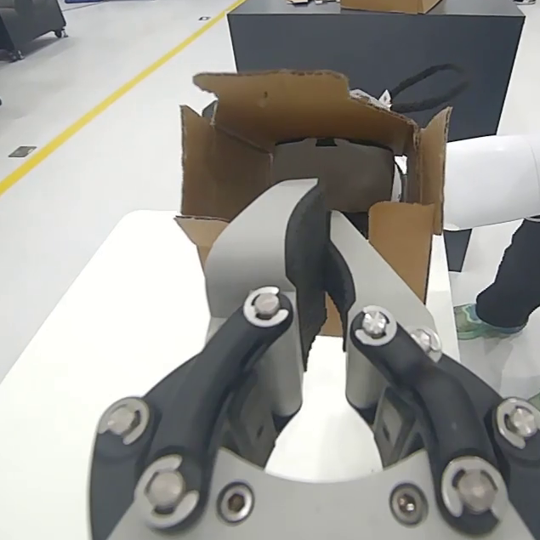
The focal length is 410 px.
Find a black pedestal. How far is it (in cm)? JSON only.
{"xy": [474, 31], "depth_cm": 95.1}
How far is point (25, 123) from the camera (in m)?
2.538
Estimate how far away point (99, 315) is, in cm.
59.7
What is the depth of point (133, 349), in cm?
55.1
